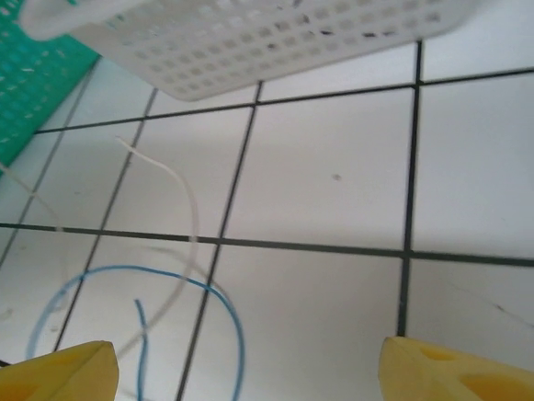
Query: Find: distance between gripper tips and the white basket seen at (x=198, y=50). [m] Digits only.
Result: 0.180
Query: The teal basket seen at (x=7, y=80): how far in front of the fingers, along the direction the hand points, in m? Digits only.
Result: 0.261
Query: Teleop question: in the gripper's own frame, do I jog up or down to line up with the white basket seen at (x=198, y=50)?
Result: up
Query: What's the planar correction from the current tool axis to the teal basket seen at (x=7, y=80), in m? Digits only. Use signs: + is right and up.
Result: (-0.201, 0.045)
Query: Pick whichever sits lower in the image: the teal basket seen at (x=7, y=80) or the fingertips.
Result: the fingertips
